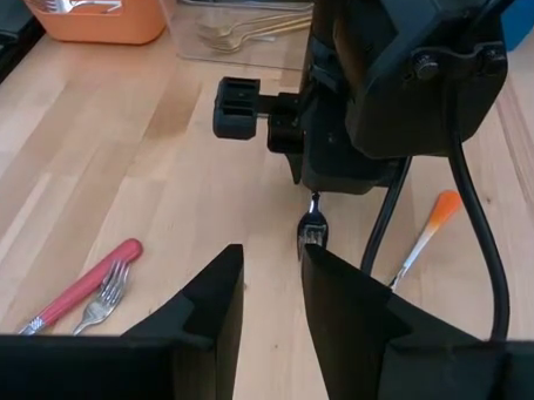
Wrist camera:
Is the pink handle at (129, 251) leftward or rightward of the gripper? From what I can see, left.
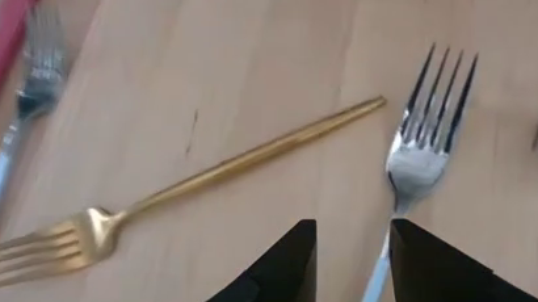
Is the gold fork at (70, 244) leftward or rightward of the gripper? From what I can see, left.
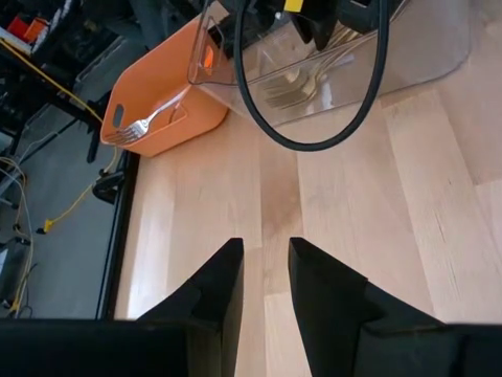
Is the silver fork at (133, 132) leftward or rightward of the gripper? From what I can see, left.
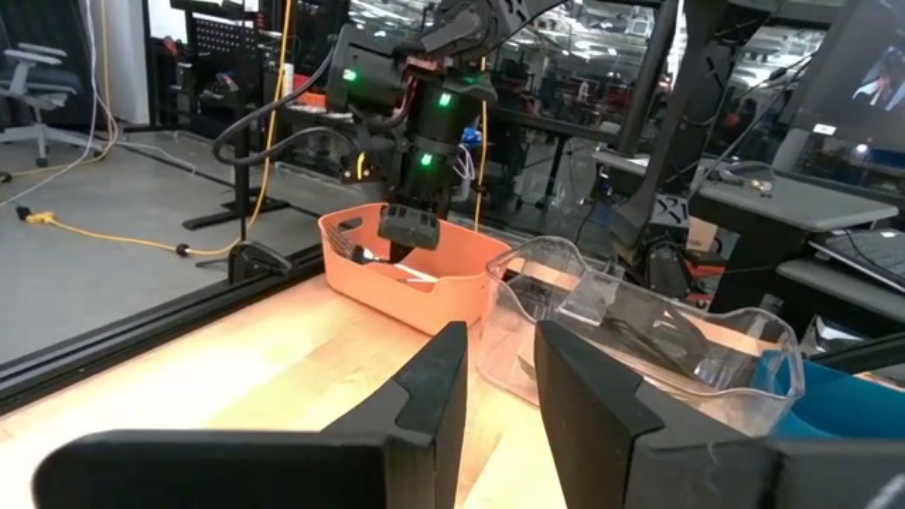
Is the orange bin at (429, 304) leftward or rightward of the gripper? From what I can see, left.
